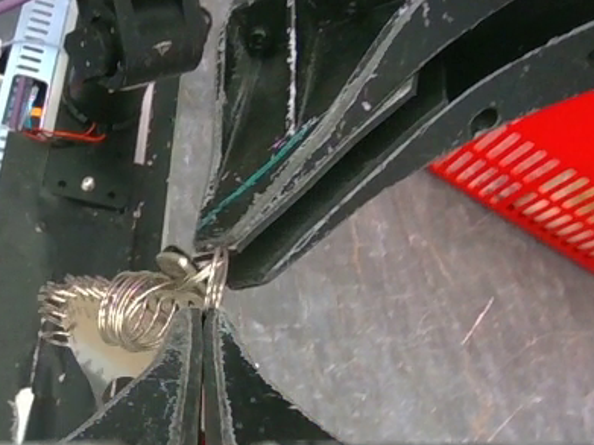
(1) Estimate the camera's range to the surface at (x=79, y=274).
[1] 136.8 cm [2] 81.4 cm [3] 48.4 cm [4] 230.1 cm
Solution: 3
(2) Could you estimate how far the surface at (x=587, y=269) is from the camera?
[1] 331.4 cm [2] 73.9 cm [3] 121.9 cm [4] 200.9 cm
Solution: 2
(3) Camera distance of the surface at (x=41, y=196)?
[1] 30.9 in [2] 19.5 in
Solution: 2
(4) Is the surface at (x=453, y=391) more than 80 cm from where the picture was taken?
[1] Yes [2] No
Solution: 2
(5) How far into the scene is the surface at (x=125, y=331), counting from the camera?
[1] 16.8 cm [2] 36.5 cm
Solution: 1
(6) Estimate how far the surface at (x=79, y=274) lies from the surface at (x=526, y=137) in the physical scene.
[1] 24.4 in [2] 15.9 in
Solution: 2
